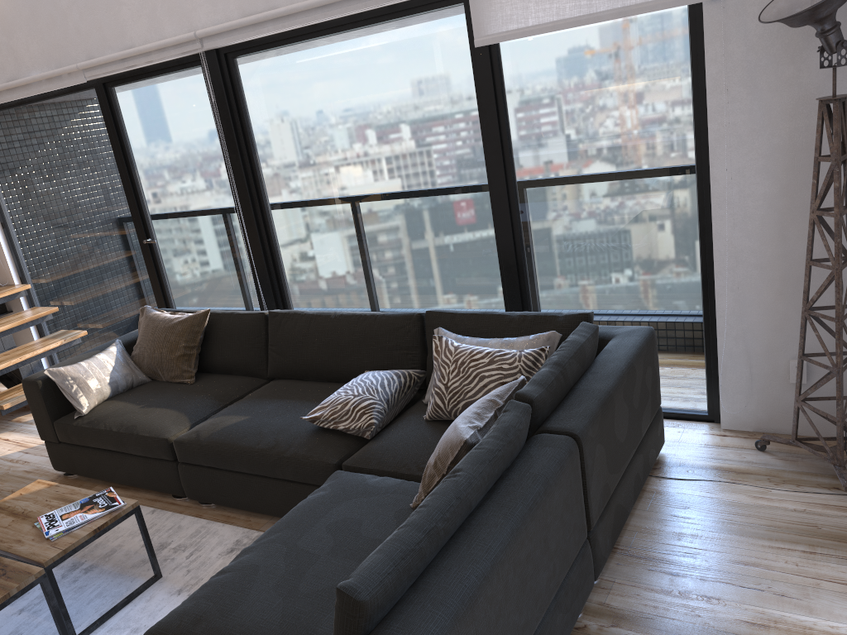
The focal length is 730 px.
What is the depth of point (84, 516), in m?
2.759
